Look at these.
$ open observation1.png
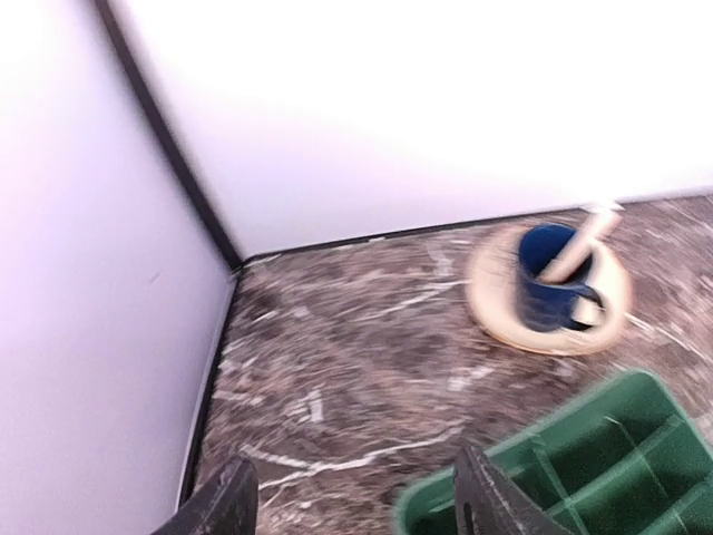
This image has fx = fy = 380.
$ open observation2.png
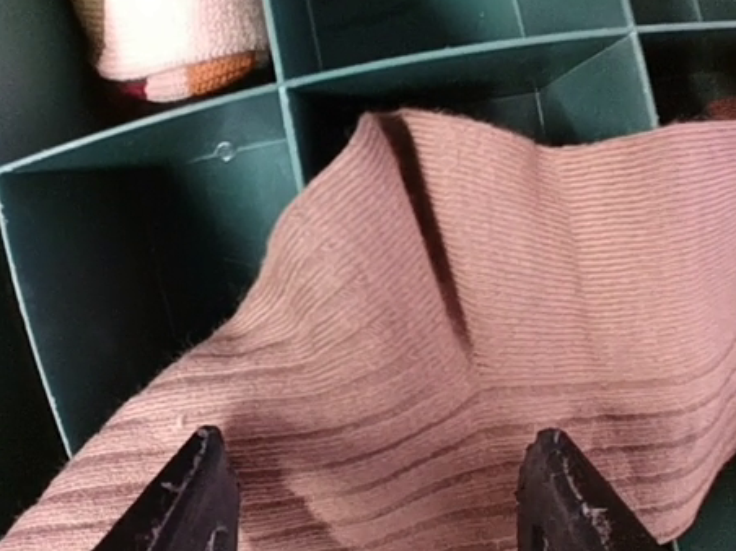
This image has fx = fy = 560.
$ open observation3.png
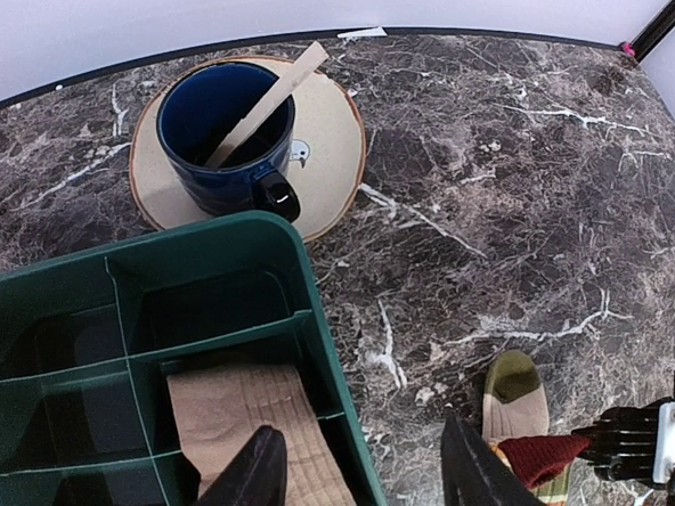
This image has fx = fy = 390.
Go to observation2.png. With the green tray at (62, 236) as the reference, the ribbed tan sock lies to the right in the picture.
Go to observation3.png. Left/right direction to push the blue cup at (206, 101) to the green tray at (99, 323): left.
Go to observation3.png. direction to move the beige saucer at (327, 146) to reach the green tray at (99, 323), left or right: left
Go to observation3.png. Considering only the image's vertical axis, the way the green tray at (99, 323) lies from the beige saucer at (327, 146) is down.
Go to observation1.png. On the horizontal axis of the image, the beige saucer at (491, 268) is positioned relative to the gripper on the right.
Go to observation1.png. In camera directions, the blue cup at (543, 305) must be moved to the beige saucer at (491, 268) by 1.2 cm left, 3.6 cm up and 10.9 cm forward.
